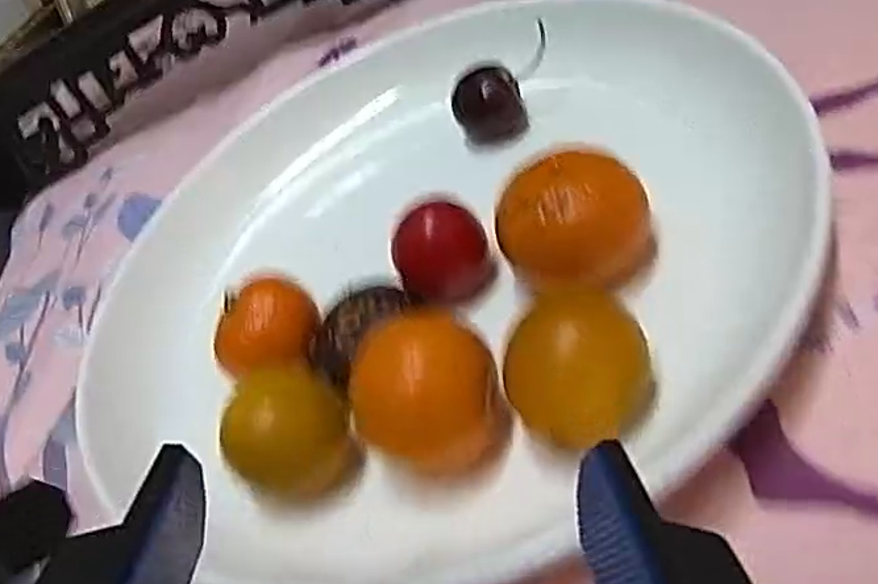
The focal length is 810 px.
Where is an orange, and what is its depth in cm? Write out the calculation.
Pixel: (573, 212)
Opposite edges: (495, 217), (649, 217)
Size in the image = 649 - 495 = 154 px
Physical size: about 4.4 cm
Distance = focal length * physical size / size in the image = 810 * 4.4 / 154 = 23.1 cm
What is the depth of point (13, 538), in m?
0.155
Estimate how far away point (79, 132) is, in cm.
49.2
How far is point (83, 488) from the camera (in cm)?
27.8
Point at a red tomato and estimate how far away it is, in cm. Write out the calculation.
Pixel: (441, 247)
Opposite edges: (417, 205), (464, 299)
Size in the image = sqrt((464 - 417)^2 + (299 - 205)^2) = 105 px
Physical size: about 3.2 cm
Distance = focal length * physical size / size in the image = 810 * 3.2 / 105 = 24.7 cm
